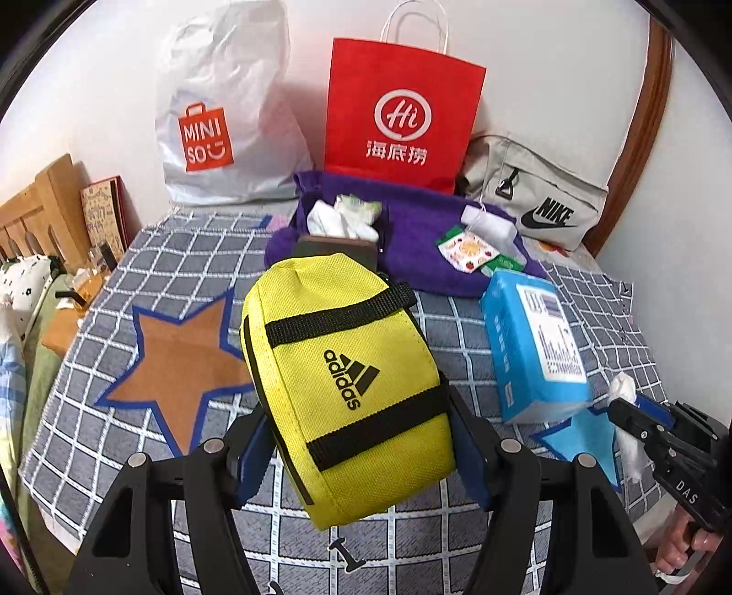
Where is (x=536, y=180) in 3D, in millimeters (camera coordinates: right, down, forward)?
(309, -243, 383)

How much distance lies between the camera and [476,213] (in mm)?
374

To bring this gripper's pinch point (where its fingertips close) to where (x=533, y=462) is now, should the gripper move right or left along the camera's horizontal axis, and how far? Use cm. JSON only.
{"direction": "right", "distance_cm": 5.1}

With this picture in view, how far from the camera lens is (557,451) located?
0.208 meters

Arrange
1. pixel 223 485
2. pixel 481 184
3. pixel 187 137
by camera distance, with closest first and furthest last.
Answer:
1. pixel 223 485
2. pixel 187 137
3. pixel 481 184

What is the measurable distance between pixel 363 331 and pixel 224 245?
301 millimetres

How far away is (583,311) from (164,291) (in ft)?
1.976

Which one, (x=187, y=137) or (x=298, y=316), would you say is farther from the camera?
(x=187, y=137)

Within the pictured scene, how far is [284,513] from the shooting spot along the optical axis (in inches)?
6.37

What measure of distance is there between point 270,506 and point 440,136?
19.58 inches

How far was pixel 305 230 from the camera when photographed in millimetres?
331

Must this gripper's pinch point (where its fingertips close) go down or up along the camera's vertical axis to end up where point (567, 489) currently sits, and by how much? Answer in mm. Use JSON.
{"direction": "down", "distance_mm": 17}

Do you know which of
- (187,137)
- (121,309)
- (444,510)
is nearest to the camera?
(444,510)

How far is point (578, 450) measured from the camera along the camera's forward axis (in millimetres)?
209

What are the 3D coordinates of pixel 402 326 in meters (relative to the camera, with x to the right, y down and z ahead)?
(0.017, 0.003, 0.117)

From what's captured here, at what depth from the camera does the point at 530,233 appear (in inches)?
17.81

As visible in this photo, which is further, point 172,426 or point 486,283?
point 486,283

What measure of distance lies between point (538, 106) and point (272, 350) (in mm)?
660

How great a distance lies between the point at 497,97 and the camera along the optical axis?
37.5 cm

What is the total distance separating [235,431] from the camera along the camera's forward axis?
8.2cm

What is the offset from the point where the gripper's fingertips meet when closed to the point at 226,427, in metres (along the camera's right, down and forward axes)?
(-0.108, 0.053, 0.064)

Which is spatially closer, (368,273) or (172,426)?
(368,273)

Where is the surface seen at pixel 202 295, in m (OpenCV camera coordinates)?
(-0.175, -0.025, 0.276)

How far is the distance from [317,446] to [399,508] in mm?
143

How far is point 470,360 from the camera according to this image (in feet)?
0.884

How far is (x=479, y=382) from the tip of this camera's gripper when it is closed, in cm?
17.2

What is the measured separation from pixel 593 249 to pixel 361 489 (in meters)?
0.866
